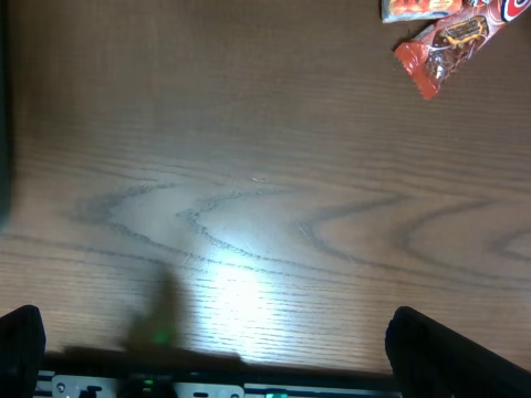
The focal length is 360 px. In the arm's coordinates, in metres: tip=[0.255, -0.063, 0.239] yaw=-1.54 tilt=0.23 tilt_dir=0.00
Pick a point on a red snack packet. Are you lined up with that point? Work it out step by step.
Red snack packet: at (430, 55)
Going straight down, the gripper lands at: (211, 175)
Offset right in the picture ≈ 0.183 m
Offset up in the picture ≈ 0.104 m
Picture right, in the arm's axes = (cos(yaw), sin(yaw)) = (cos(-1.54), sin(-1.54)) = (0.031, -1.000)
Picture up, in the arm's axes = (-sin(yaw), cos(yaw)) = (1.000, 0.031)
Move = offset right · picture right + offset up · picture up = 0.183 · (0.031, -1.000) + 0.104 · (1.000, 0.031) = (0.110, -0.180) m
New position = tip + move = (0.255, -0.063) + (0.110, -0.180) = (0.365, -0.243) m
Distance to move = √(0.110² + (-0.180)²) = 0.211 m
Lined up (within 0.02 m)? 0.211 ≥ 0.02, so no
